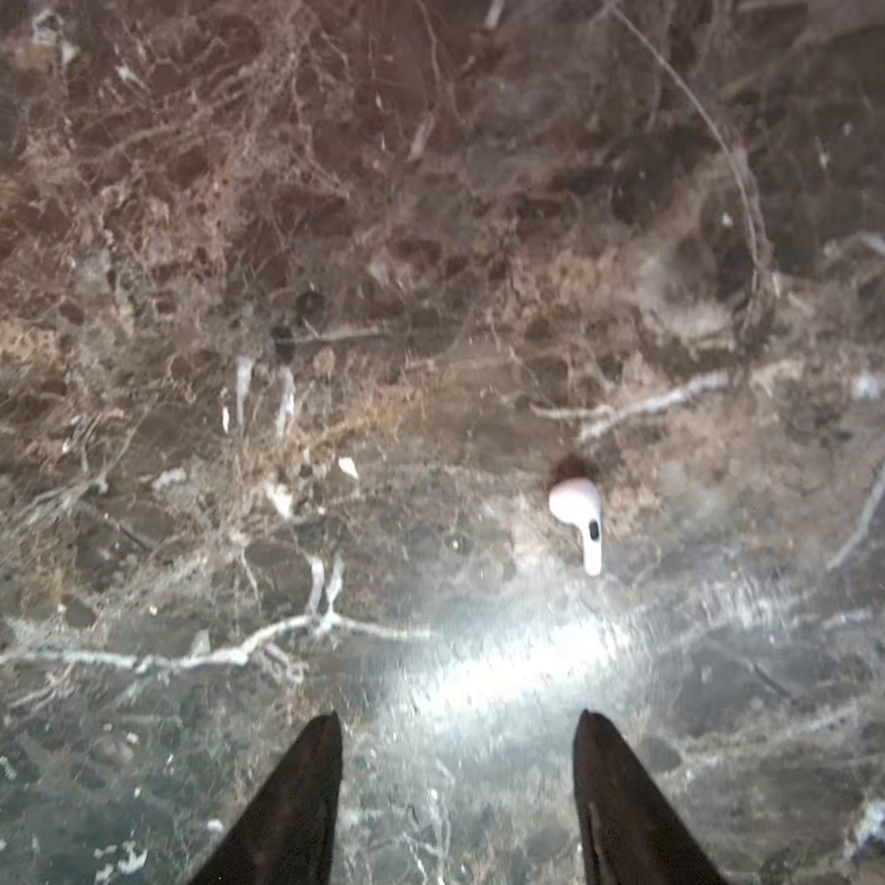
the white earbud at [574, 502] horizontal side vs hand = right
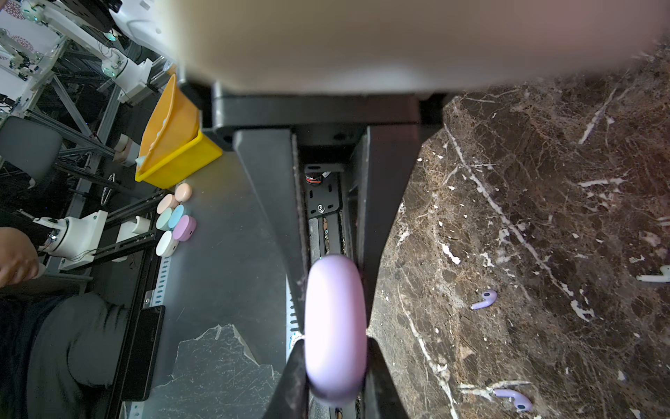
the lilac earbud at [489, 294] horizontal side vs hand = right
